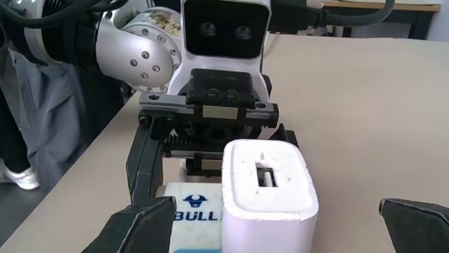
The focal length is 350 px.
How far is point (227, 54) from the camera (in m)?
0.182
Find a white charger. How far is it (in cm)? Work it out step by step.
Pixel: (270, 201)
Endpoints: (221, 238), (311, 242)
Span in the image = sqrt((311 - 221)**2 + (242 - 238)**2) = 90 px
Real span ~ 2.4 cm
Depth = focal length * real span / span in the image = 350 * 2.4 / 90 = 9.3 cm
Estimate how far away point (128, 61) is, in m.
0.271
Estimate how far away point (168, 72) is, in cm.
27.5
